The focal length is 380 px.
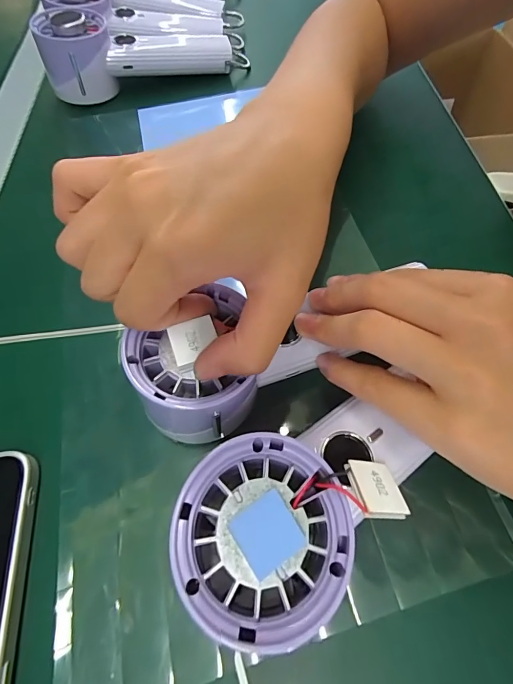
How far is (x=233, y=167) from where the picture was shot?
137 millimetres

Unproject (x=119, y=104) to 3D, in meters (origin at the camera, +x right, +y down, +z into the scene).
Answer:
(-0.132, -0.235, 0.341)

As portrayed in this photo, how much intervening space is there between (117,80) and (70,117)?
0.058 meters

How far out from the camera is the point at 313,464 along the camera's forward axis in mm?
161

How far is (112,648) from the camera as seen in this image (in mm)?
193

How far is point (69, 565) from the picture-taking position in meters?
0.211

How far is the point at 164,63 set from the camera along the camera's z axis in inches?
13.09

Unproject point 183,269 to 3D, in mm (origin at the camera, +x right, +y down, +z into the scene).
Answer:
(-25, -27, 132)

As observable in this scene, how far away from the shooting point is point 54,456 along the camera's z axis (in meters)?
0.229

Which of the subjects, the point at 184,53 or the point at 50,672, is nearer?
the point at 50,672

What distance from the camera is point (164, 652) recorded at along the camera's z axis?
0.628ft

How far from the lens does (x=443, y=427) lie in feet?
0.483

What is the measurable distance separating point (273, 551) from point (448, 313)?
0.109 meters

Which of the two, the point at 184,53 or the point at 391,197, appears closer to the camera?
the point at 391,197

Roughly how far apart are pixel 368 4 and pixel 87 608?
0.395 metres

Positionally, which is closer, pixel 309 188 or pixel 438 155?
pixel 309 188

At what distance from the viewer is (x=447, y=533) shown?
207 millimetres

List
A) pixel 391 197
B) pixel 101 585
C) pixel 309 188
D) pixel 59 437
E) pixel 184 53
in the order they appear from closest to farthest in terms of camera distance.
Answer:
pixel 309 188 < pixel 101 585 < pixel 59 437 < pixel 391 197 < pixel 184 53

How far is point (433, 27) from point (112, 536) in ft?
1.231

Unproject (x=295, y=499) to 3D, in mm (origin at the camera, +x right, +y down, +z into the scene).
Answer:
(16, 57, 159)

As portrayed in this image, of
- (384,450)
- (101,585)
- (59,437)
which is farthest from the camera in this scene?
(59,437)

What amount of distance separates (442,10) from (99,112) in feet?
0.988

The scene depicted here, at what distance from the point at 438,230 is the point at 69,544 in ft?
0.959
